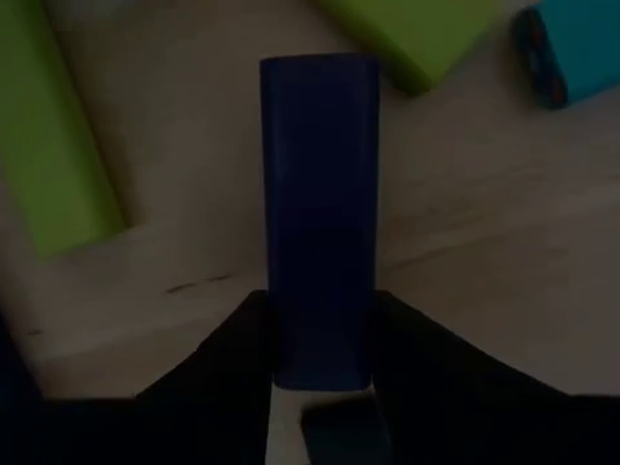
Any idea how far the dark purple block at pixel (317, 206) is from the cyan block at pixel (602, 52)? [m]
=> Around 0.077 m.
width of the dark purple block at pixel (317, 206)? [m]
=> Around 0.024 m across.
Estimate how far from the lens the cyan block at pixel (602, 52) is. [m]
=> I'd say 0.097 m.
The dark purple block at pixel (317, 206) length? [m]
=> Looks like 0.073 m.
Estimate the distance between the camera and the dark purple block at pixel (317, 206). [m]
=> Maybe 0.089 m.
